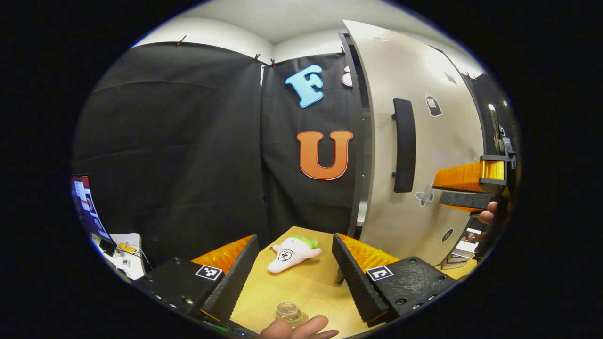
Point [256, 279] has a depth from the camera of 389 millimetres.
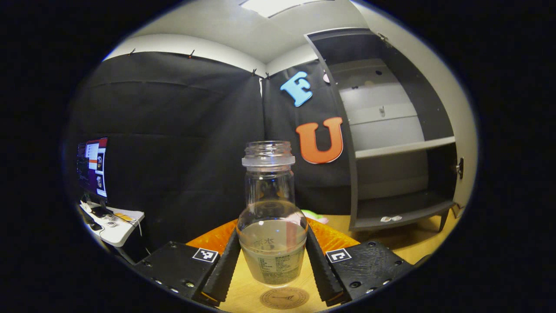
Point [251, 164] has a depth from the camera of 92 millimetres.
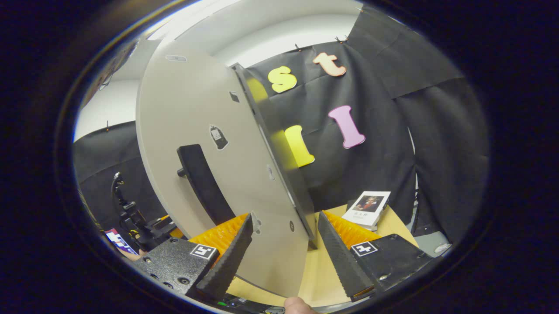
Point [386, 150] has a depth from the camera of 736 millimetres.
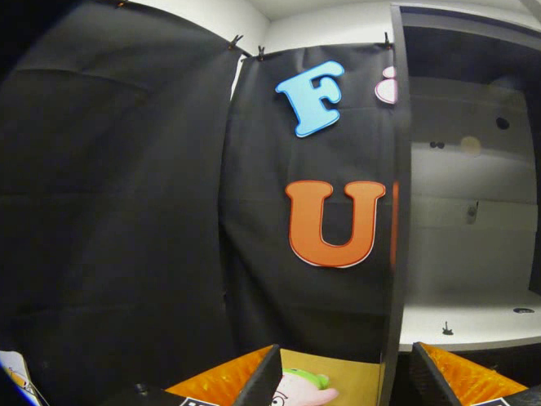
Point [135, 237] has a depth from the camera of 665 millimetres.
